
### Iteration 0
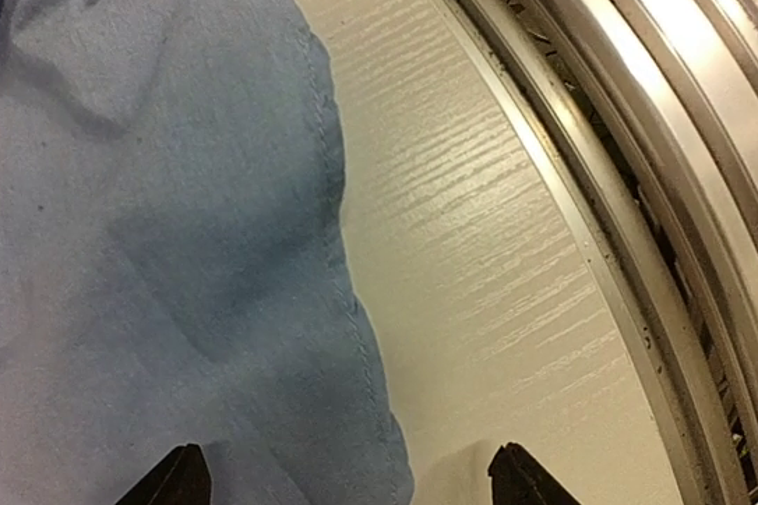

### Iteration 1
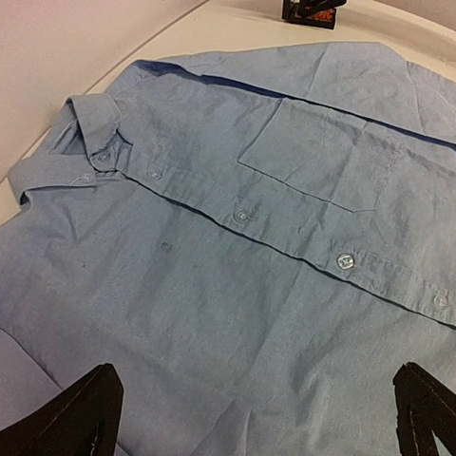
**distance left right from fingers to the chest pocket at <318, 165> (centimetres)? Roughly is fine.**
5 right

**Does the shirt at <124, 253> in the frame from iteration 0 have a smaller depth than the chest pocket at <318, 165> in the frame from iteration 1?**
yep

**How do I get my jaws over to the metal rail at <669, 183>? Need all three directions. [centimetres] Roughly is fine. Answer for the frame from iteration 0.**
9 right, 5 up and 4 forward

